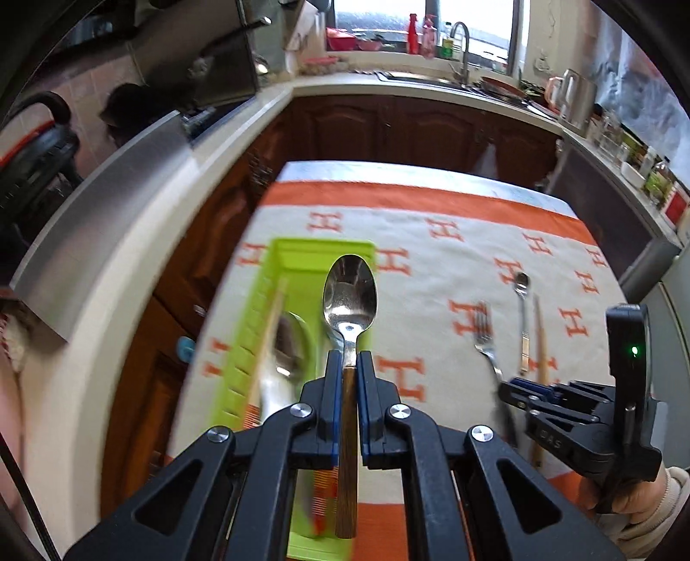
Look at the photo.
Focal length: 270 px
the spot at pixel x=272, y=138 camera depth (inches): 25
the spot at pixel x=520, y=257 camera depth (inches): 13
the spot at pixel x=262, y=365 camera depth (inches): 9
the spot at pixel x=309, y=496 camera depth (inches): 7
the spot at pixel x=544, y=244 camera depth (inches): 14
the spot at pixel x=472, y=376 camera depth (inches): 9
